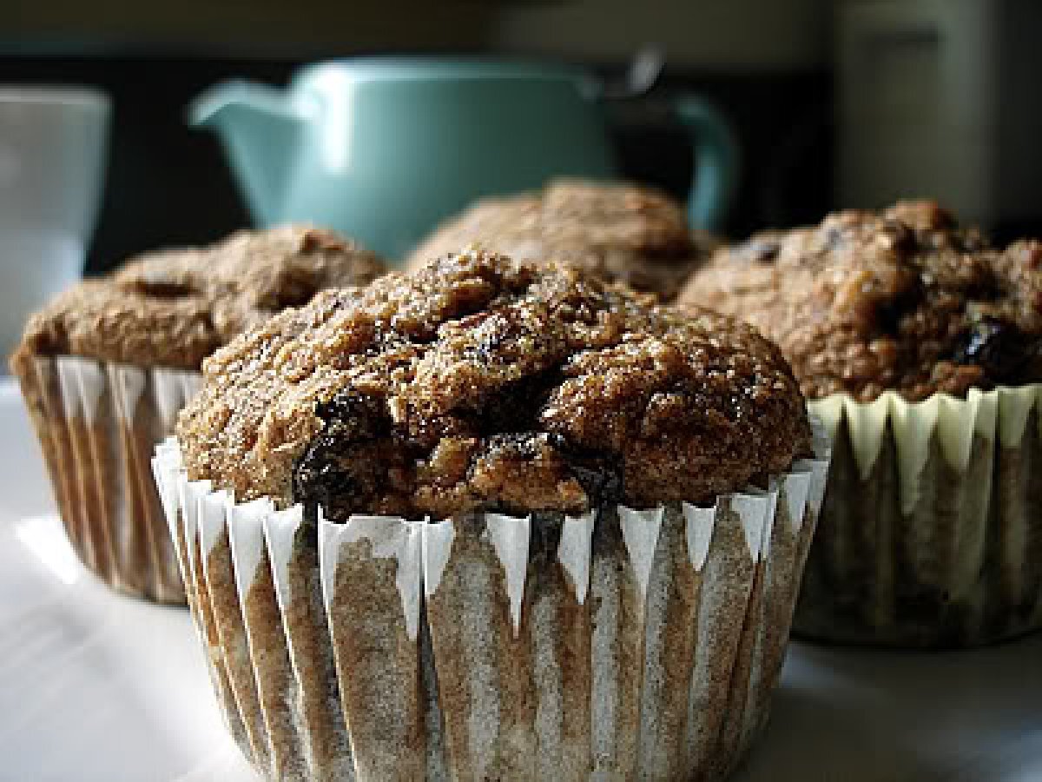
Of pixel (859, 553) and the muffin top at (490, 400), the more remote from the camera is pixel (859, 553).
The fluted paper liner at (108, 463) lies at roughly 35.6 centimeters from the camera.
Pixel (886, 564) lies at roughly 34.1 centimeters from the camera.
